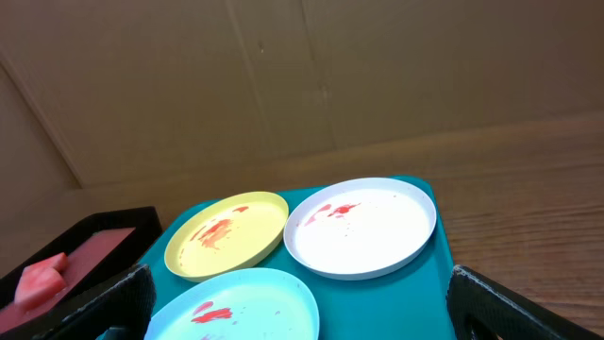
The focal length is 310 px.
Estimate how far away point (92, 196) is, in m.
0.843
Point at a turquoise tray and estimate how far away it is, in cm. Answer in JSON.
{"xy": [391, 306], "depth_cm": 28.2}
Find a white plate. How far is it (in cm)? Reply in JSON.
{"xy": [360, 228], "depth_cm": 38.7}
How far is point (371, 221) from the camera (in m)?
0.393
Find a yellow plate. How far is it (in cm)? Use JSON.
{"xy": [227, 237], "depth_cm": 45.5}
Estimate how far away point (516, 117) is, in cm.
52.8
